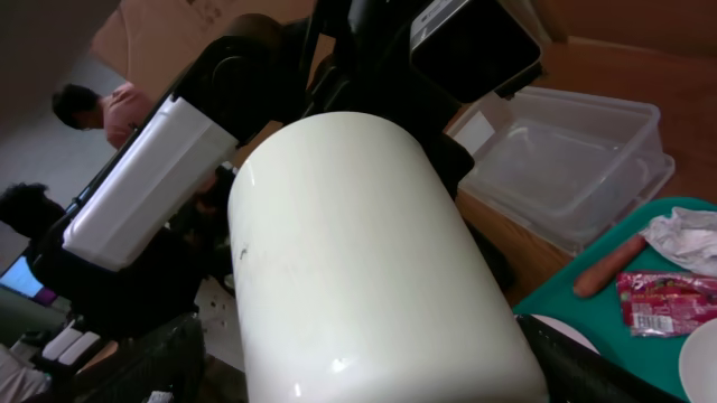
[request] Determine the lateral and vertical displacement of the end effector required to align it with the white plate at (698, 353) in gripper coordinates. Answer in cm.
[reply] Right: 30.9 cm / down: 19.0 cm
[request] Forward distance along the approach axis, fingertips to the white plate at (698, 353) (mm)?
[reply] Roughly 169 mm
